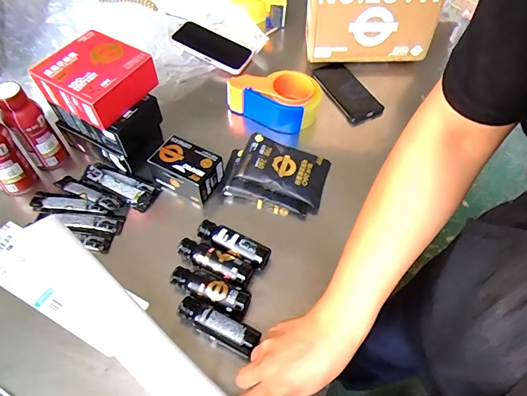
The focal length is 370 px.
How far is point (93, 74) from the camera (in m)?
0.518
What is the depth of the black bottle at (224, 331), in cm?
46.6
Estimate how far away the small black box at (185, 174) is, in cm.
59.3
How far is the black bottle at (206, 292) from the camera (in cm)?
49.0
